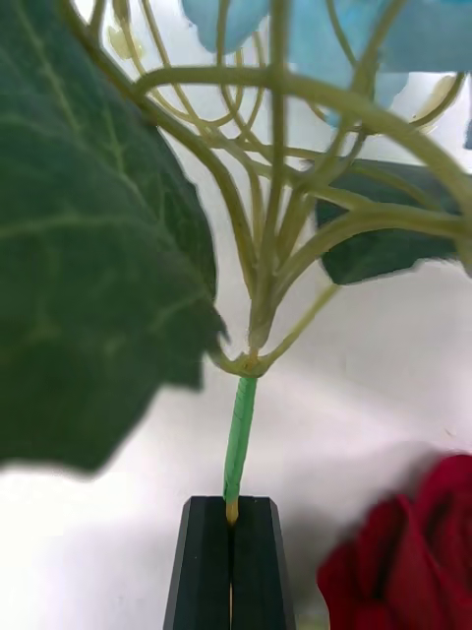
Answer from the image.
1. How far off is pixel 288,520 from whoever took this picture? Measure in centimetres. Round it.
16
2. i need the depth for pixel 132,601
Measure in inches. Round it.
6
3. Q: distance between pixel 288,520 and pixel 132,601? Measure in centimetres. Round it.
7
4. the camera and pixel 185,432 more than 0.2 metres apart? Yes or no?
No
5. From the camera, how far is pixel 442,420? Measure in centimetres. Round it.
15
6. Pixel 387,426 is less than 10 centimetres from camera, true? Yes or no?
No
